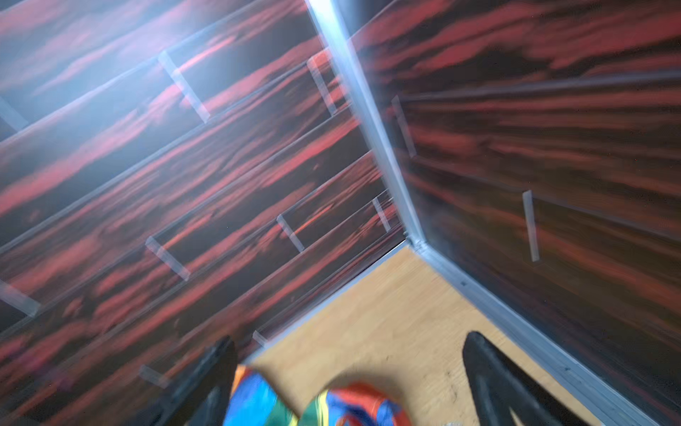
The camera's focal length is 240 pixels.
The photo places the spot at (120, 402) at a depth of five hundred sixty-four millimetres.
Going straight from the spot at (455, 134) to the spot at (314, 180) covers three hundred twenty-two millimetres.
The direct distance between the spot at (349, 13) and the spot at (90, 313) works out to seven hundred twenty-seven millimetres.
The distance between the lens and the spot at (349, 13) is four hundred five millimetres.
